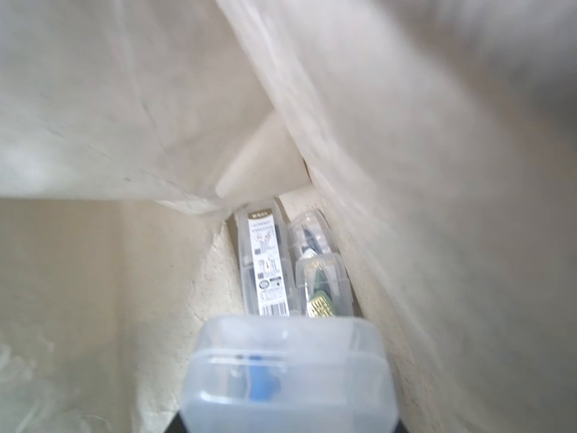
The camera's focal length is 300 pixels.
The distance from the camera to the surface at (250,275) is 27.9 cm.
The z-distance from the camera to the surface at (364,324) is 7.7 cm.
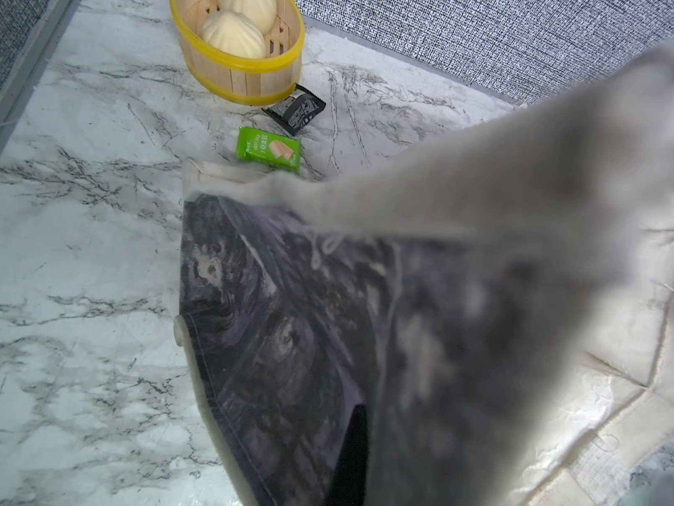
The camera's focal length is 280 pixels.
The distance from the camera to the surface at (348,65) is 48.6 cm.
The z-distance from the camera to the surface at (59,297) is 30.1 cm.
